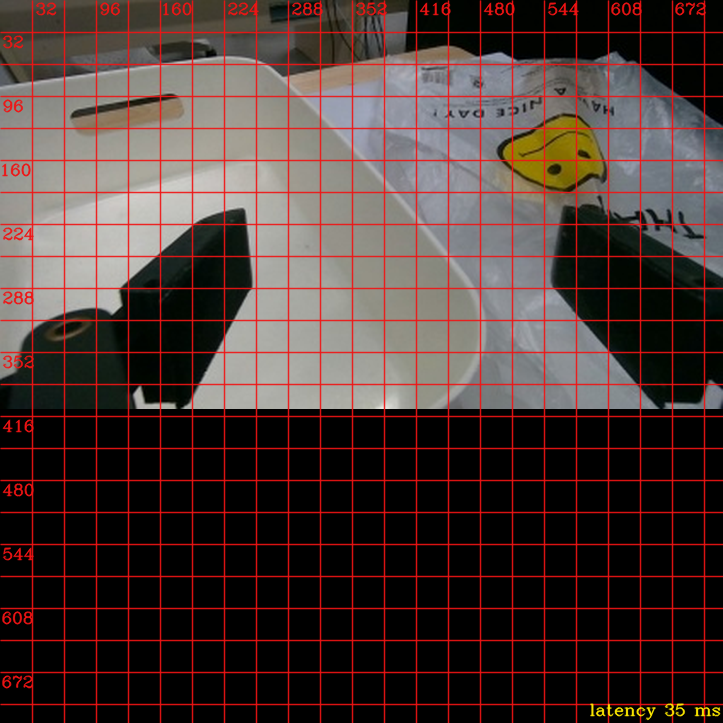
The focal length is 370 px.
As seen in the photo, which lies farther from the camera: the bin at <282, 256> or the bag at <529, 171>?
The bag lies farther out.
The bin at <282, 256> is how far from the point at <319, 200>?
Approximately 4.8 cm.
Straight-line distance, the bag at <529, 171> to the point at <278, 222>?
Straight line: 23.4 cm.
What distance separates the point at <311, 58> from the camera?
Around 195.5 cm.
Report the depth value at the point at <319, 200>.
25.6 cm from the camera.
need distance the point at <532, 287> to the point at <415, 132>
About 19.9 cm.
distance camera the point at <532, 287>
The point at <532, 287> sits about 25.7 cm away.
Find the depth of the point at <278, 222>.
28.3 cm from the camera.
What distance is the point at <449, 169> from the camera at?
It's 34.8 cm away.
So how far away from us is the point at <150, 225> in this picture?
27.2 cm.
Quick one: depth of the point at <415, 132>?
I'd say 38.9 cm.
